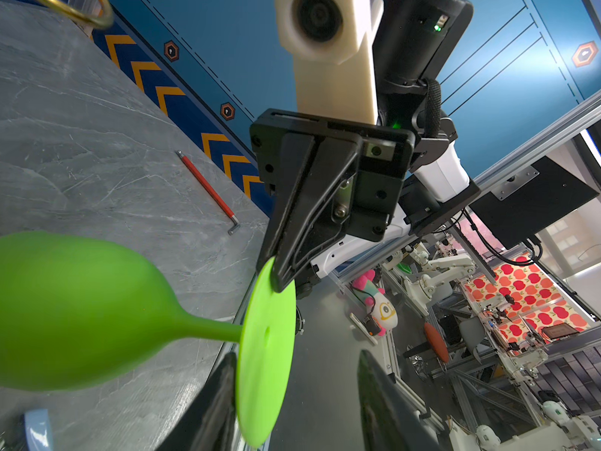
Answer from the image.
- Check which of pixel (x=182, y=420) and pixel (x=591, y=101) is farther from the camera.
= pixel (x=591, y=101)
- More than 88 mm between the camera and pixel (x=387, y=154)?
= Yes
- How far do you reckon pixel (x=182, y=420) is from pixel (x=591, y=101) (mm)? A rough figure will do. Just the number.
= 888
- How far away from the viewer does pixel (x=2, y=202) sit (mm)? A rough figure will do. Just the number.
= 314
- what is the distance from camera to pixel (x=175, y=170) minus the distance to pixel (x=231, y=307)
Use mm. A rough figure will do. Just the number.
= 94
- Pixel (x=551, y=127) is how far from the camera (mm)? A rough figure will do. Just the number.
= 597
